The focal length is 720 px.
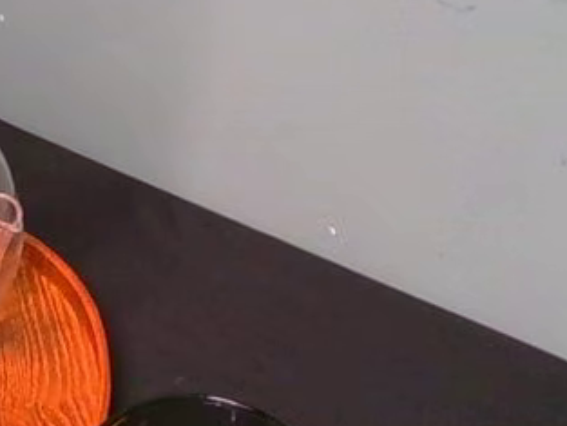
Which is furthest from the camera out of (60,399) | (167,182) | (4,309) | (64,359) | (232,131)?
(167,182)

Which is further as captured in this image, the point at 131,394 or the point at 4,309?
the point at 4,309

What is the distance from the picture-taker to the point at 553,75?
0.328 metres

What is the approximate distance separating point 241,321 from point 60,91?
25.8 centimetres

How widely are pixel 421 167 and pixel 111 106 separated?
0.730ft

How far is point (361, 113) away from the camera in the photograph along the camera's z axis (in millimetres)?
383

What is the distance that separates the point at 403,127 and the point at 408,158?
0.052 feet

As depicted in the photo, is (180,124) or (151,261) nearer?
(151,261)

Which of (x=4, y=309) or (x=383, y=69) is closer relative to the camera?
(x=4, y=309)

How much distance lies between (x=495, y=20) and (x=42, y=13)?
0.313m

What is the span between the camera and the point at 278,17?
0.393m

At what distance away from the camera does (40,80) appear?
1.706ft

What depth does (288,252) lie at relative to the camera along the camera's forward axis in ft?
1.362

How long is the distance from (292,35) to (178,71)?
8.6 cm

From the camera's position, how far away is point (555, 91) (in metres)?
0.330

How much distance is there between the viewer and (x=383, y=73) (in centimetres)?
37.0

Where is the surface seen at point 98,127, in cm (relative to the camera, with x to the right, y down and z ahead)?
(-13.1, -6.0, 49.8)

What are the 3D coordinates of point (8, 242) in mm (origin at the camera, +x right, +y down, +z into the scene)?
(-100, 10, 251)

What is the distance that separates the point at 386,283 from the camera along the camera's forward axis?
405 mm

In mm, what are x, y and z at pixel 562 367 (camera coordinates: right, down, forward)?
(129, 73, 347)

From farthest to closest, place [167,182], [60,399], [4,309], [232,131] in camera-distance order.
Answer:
1. [167,182]
2. [232,131]
3. [4,309]
4. [60,399]

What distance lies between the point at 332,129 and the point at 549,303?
0.140 meters

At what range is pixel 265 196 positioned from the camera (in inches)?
17.09
